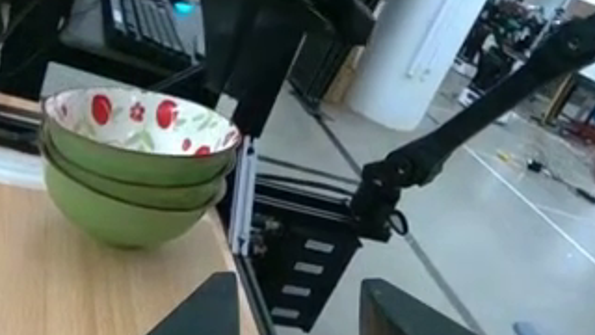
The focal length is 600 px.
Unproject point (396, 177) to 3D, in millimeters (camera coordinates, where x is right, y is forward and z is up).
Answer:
(140, 875, -16)

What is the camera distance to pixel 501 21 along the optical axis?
5.269 m

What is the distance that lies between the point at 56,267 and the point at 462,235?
11.474 ft

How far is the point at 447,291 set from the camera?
9.539 feet

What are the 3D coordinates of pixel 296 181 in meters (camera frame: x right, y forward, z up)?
(-0.003, 0.948, -0.023)

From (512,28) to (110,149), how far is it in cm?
544.5

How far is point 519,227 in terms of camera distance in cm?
421.5

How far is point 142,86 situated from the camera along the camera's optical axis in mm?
1039

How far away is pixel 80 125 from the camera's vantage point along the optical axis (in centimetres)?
38.5

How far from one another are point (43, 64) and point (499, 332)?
241.5cm

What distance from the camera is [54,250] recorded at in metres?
0.347

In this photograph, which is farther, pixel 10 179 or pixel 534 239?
pixel 534 239

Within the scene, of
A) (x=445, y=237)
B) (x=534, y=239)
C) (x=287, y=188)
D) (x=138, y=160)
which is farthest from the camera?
(x=534, y=239)

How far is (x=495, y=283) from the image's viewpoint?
3227 mm

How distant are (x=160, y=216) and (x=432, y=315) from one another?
0.874 ft

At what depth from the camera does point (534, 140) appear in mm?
6027

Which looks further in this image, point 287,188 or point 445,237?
point 445,237

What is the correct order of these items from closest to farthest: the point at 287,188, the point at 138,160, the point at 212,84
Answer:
the point at 138,160
the point at 212,84
the point at 287,188

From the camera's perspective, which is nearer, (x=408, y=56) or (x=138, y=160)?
(x=138, y=160)

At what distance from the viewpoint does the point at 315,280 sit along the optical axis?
35.96 inches

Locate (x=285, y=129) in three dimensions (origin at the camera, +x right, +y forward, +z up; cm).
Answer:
(-8.2, 378.3, 23.4)

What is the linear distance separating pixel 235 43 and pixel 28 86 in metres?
0.735
